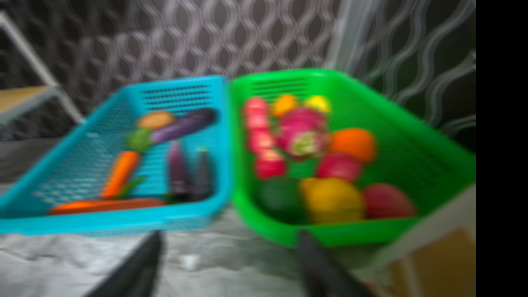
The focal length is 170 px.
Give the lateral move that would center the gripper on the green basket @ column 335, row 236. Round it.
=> 9 centimetres right
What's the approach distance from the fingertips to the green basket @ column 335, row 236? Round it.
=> 3 centimetres
